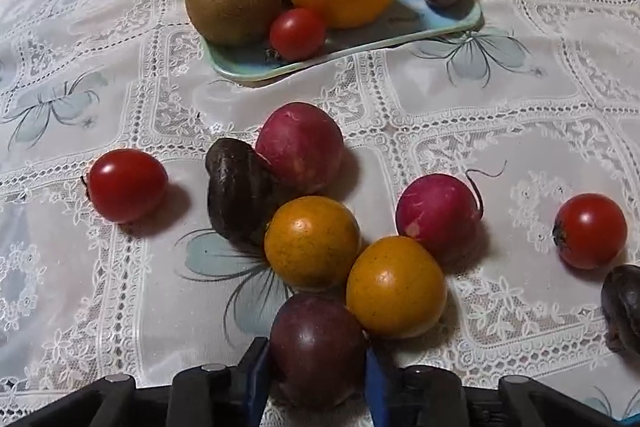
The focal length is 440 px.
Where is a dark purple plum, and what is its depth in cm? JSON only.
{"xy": [319, 354], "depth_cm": 14.9}
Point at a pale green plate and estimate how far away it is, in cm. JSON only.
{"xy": [440, 29], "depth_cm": 25.5}
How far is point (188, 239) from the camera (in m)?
0.188
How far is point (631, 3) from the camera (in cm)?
27.3
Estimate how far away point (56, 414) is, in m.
0.075
